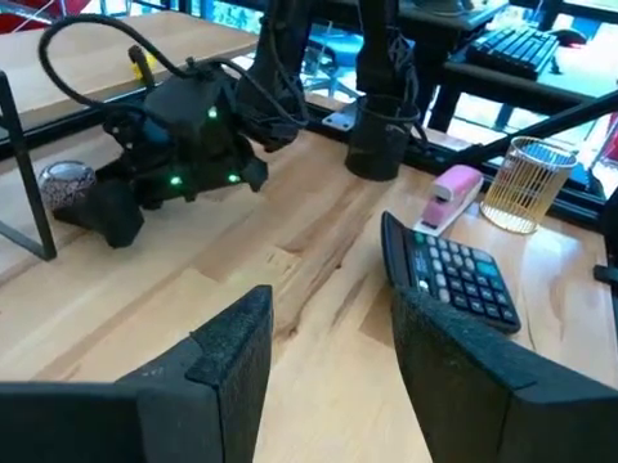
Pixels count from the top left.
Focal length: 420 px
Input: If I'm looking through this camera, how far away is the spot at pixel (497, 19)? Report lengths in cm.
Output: The camera is separated from the spot at pixel (497, 19) by 131.5 cm.
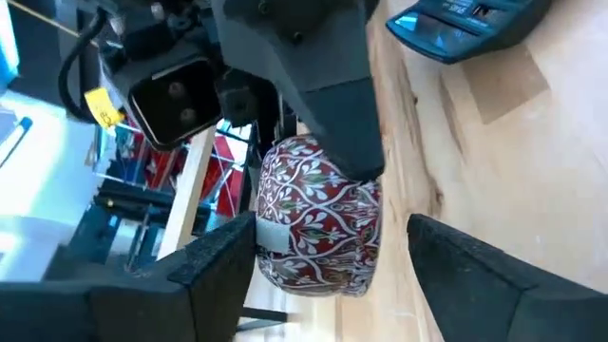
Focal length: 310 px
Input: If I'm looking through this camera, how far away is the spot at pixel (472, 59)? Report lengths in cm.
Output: The camera is separated from the spot at pixel (472, 59) by 25.8 cm.
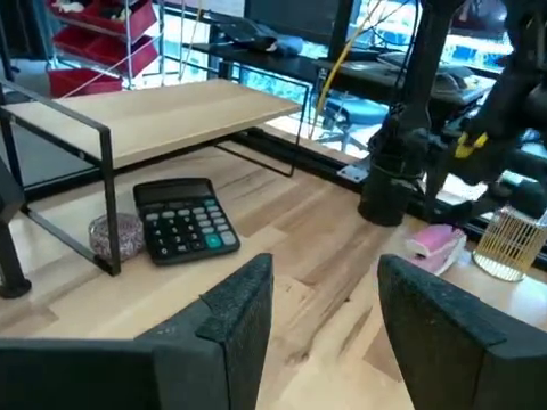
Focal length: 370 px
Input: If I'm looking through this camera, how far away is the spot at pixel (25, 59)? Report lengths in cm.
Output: The camera is separated from the spot at pixel (25, 59) by 371.5 cm.
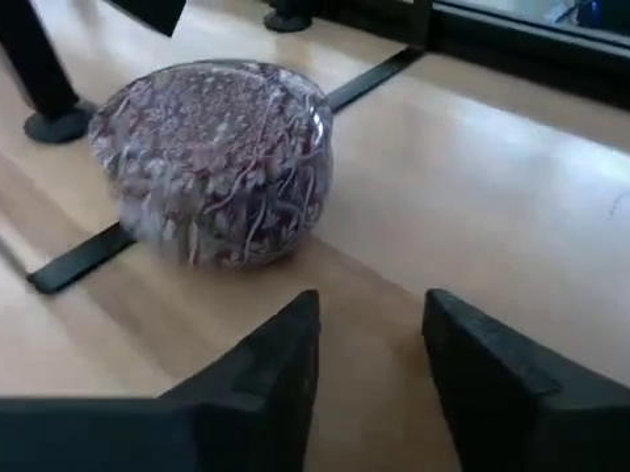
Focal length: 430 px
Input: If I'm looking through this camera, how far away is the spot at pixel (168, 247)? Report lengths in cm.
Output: The camera is separated from the spot at pixel (168, 247) by 10.4 cm.
